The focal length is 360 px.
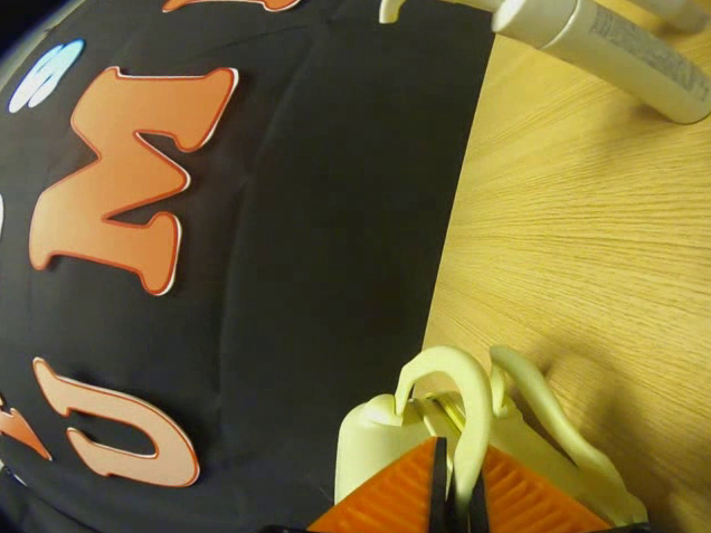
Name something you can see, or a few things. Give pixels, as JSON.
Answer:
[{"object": "small pale yellow suitcase", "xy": [382, 436]}, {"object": "white pump bottle", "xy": [606, 45]}]

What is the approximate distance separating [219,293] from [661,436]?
0.484 m

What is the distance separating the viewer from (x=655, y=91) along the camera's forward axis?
0.107 meters

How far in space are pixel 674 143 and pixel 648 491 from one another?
21.8 cm

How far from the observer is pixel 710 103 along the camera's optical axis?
95mm

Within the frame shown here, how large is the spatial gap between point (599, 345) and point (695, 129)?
0.525 feet

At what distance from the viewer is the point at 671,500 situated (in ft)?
0.263

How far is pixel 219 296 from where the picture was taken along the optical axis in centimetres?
45.9

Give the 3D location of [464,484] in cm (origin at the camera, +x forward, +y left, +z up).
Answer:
(8.8, -3.0, -7.7)

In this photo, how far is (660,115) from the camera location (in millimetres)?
139

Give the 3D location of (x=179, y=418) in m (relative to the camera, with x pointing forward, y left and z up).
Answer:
(0.454, 0.286, -0.243)

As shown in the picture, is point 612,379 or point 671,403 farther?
point 612,379

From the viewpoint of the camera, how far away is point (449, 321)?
1.420ft

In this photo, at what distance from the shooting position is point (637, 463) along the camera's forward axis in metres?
0.112

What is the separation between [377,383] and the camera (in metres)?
0.504

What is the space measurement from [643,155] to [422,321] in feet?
1.323

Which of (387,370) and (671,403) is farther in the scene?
(387,370)
